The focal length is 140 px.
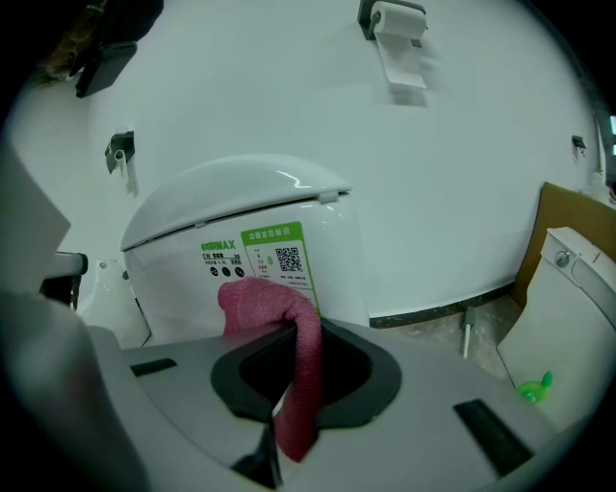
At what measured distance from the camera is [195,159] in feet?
1.141

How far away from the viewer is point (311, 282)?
0.100 m

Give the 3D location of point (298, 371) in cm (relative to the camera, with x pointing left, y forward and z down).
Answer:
(0.7, 8.1, 8.6)

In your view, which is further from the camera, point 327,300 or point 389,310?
point 389,310

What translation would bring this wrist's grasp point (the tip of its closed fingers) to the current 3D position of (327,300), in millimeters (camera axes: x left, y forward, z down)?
(-20, -7, -15)

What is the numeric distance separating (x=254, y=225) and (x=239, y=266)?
3.9cm

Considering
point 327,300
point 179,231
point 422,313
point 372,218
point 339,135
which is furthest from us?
point 422,313

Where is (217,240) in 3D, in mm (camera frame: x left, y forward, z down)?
(80, 113, -5)

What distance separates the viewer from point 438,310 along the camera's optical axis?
0.471 m

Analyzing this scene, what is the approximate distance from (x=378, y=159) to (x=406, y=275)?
366 mm

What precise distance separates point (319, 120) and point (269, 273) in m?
0.369

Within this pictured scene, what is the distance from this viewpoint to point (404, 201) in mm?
335

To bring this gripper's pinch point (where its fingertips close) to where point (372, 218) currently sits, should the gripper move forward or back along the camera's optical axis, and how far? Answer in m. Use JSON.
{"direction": "forward", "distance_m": 0.262}

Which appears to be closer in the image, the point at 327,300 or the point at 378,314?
the point at 327,300

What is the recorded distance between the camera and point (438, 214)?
0.331m

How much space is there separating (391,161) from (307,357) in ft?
1.343

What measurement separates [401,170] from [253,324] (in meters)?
0.424

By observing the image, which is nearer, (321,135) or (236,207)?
(236,207)

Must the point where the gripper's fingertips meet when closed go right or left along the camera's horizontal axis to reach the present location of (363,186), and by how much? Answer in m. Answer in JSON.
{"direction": "right", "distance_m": 0.142}

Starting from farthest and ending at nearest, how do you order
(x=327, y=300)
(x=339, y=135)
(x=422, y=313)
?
(x=422, y=313), (x=339, y=135), (x=327, y=300)

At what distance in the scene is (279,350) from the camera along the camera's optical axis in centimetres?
7.4

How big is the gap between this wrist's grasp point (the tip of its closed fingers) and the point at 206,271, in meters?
0.100

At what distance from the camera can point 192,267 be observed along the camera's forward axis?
128 mm

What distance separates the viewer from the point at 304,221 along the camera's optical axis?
3.69 inches

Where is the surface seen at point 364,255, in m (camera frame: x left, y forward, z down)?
(-0.164, 0.417, 0.026)

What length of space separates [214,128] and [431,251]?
0.754 m

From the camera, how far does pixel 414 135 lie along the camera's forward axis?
25.9 centimetres
